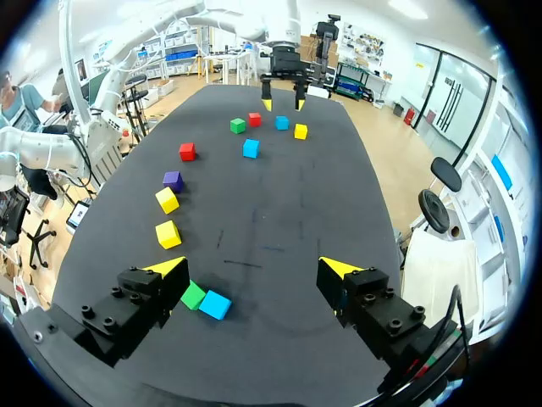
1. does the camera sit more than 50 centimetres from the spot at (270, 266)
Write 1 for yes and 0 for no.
0
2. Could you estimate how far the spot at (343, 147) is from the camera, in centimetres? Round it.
47 centimetres
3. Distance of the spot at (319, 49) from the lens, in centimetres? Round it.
170 centimetres
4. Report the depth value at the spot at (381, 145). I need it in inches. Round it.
78 inches
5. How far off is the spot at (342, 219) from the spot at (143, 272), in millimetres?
330 millimetres
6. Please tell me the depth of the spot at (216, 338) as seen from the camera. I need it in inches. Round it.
7 inches
